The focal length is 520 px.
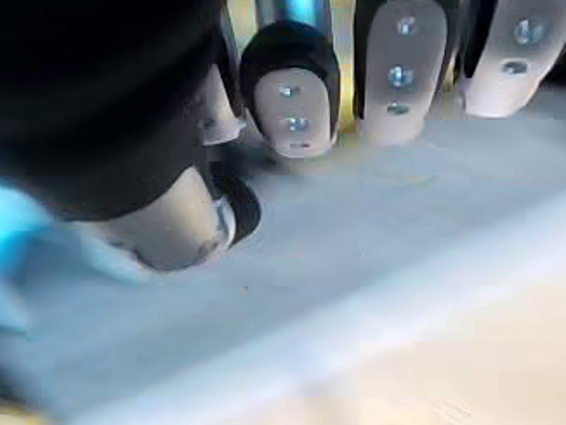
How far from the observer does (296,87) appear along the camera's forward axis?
0.109m

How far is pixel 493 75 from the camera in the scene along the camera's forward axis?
98 mm

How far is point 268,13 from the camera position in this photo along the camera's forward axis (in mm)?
109

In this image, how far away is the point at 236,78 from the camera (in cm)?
11.5

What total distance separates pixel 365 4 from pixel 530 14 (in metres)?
0.029

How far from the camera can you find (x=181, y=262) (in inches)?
4.14

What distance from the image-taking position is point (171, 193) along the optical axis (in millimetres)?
90

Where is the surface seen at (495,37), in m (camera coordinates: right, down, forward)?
(0.039, -0.032, 0.089)

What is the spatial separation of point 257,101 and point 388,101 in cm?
2.9

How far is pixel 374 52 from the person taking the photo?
9.7cm

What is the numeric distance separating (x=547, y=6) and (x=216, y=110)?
6.8 centimetres

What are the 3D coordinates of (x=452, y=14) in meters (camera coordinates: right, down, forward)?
(0.030, -0.035, 0.087)

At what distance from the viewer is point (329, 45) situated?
0.358 feet

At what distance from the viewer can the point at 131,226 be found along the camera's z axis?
0.295 ft

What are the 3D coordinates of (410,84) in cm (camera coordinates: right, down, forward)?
(2.6, -2.6, 10.3)
